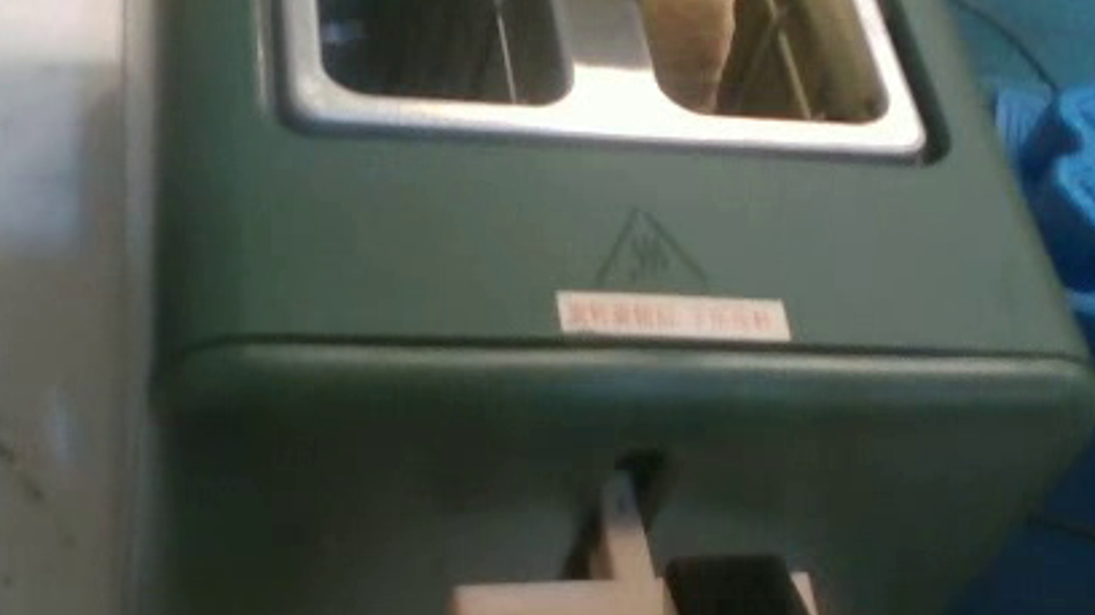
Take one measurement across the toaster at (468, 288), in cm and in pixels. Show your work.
Actual span ≈ 12.4 cm
Opposite edges: (140, 288), (1058, 288)
Span in pixels = 1058 - 140 = 918 px
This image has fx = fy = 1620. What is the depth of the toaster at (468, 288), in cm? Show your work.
Depth = focal length × actual span / span in pixels = 1620 × 12.4 / 918 = 21.9 cm
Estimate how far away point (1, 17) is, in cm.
43.0
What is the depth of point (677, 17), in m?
0.236
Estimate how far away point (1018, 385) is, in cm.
21.3
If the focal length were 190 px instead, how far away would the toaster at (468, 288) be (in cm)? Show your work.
Depth = focal length × actual span / span in pixels = 190 × 12.4 / 918 = 2.6 cm
